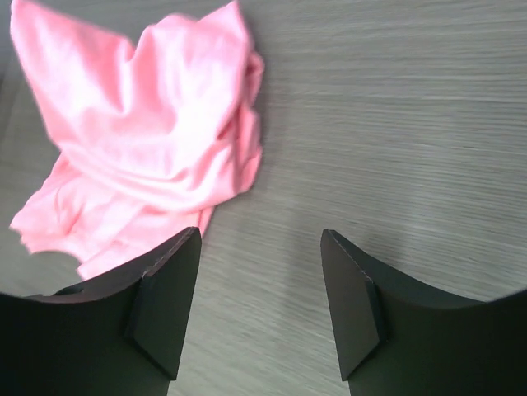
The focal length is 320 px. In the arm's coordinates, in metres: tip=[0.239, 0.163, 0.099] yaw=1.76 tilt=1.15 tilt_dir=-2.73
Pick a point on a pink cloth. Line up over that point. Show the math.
Pink cloth: pixel (152, 123)
Going straight down, the gripper lands at: (315, 248)
Error right in the picture ≈ -0.112 m
Error up in the picture ≈ 0.096 m
Picture right, in the arm's axes = (cos(yaw), sin(yaw)) = (cos(1.76), sin(1.76)) = (-0.188, 0.982)
Picture up, in the arm's axes = (-sin(yaw), cos(yaw)) = (-0.982, -0.188)
Move = error right × picture right + error up × picture up = -0.112 × (-0.188, 0.982) + 0.096 × (-0.982, -0.188) = (-0.073, -0.128) m
Target = tip + move = (0.239, 0.163) + (-0.073, -0.128) = (0.166, 0.035) m
Distance to move = √((-0.073)² + (-0.128)²) = 0.147 m
Already lined up (within 0.02 m)? 0.147 ≥ 0.02, so no
